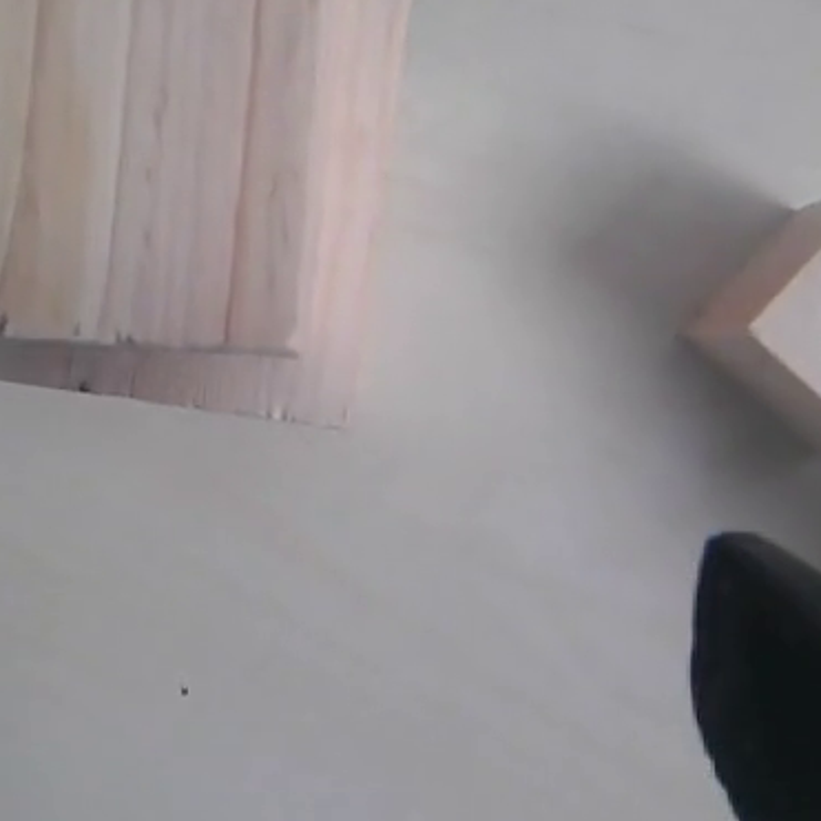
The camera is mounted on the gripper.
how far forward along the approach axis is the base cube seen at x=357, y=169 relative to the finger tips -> ~67 millimetres.
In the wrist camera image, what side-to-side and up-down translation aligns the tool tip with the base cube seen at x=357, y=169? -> Right: 6 millimetres, up: 37 millimetres.
